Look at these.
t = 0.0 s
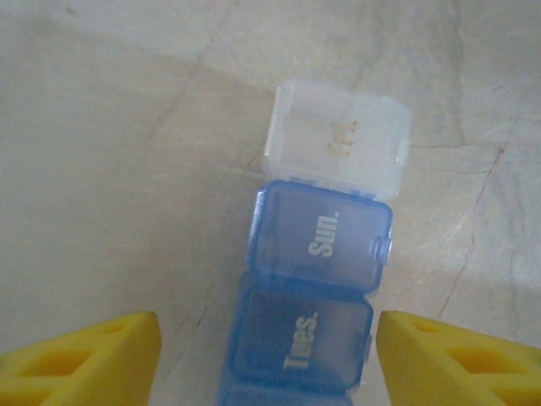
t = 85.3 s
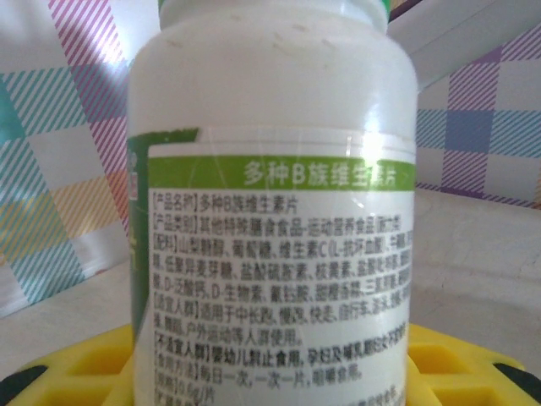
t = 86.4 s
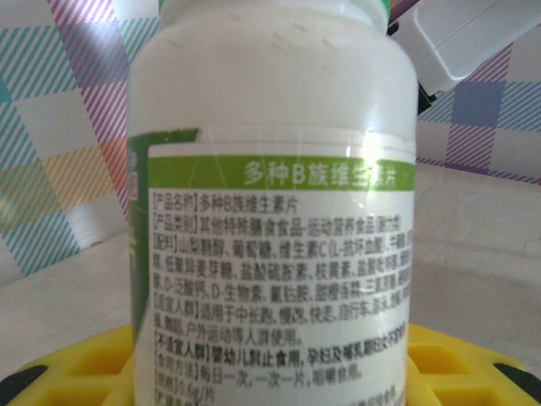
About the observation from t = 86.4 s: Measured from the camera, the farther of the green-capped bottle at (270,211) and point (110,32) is point (110,32).
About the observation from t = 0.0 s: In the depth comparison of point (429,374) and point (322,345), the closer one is point (429,374).
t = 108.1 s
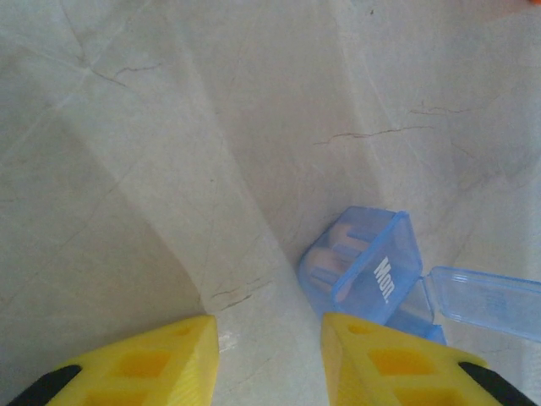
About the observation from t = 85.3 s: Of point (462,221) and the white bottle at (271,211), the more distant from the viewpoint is point (462,221).
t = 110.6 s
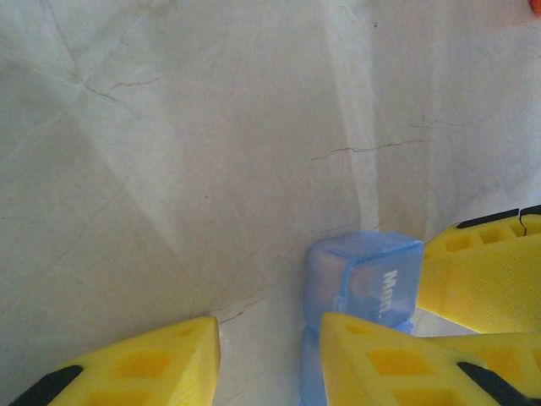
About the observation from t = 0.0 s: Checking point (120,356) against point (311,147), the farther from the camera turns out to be point (311,147).
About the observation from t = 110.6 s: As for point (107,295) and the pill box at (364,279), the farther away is the pill box at (364,279).
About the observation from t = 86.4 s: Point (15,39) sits 45 centimeters from the camera.
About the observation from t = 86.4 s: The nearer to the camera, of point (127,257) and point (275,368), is point (275,368).
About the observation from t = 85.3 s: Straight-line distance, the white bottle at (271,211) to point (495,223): 66 centimeters.
